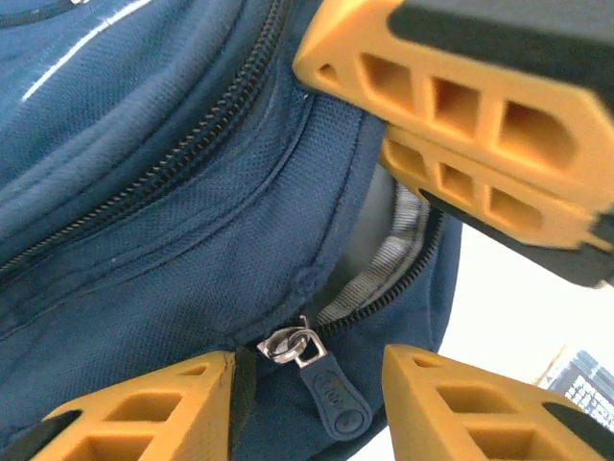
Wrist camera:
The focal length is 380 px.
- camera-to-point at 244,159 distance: 3 inches.
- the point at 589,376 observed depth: 10 inches.
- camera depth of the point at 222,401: 3 inches.
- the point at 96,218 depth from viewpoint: 3 inches.
